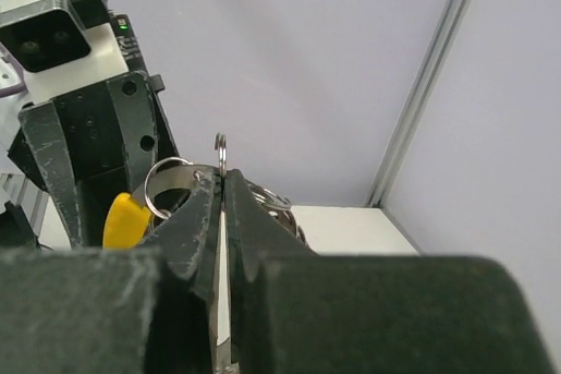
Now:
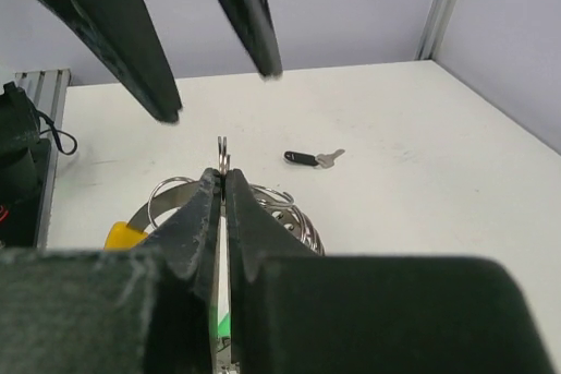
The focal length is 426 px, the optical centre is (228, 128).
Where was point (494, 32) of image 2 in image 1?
[430, 194]
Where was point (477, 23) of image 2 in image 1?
[418, 183]
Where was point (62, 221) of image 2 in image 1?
hidden
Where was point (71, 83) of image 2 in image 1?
hidden
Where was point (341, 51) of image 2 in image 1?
[301, 188]
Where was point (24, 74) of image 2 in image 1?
[9, 176]
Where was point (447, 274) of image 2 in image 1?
on the gripper
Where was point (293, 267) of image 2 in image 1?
on the gripper
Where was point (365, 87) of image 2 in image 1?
[318, 228]
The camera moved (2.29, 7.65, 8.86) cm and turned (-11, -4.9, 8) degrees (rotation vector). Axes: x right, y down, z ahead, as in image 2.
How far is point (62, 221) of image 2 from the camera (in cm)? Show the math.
Same point in image 1: hidden, so can't triangulate
Depth: about 46.9 cm
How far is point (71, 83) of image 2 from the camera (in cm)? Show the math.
Same point in image 1: hidden, so can't triangulate
Depth: about 76.6 cm
